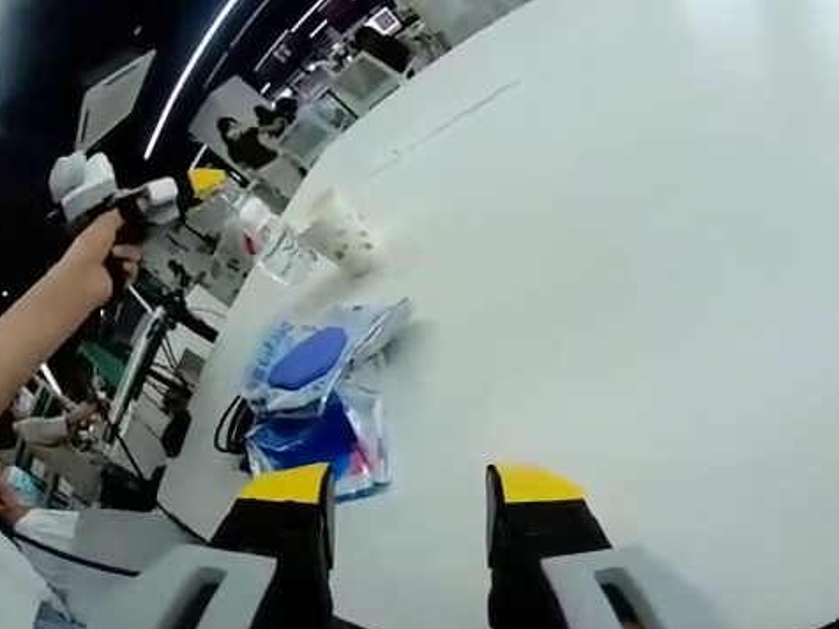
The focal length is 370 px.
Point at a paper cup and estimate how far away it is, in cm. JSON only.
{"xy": [338, 232], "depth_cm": 35.8}
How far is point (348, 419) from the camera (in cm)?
21.7
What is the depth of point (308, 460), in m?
0.261
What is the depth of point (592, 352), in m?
0.165
